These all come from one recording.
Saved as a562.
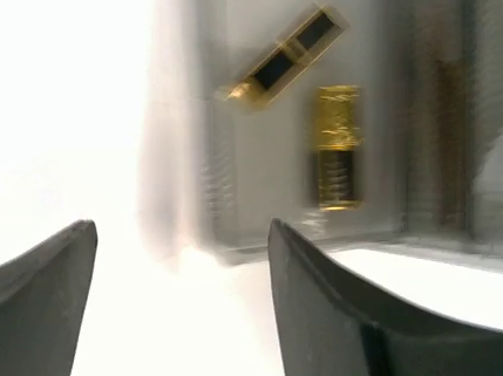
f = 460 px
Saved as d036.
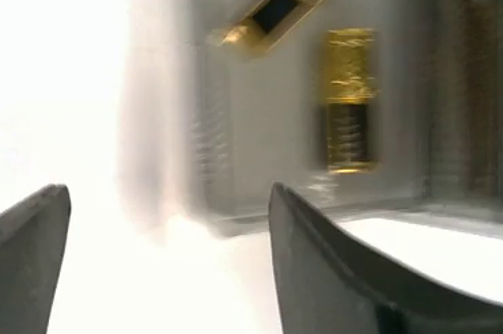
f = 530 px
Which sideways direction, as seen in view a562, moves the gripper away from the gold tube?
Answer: left
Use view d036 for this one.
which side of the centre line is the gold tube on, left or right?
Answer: right
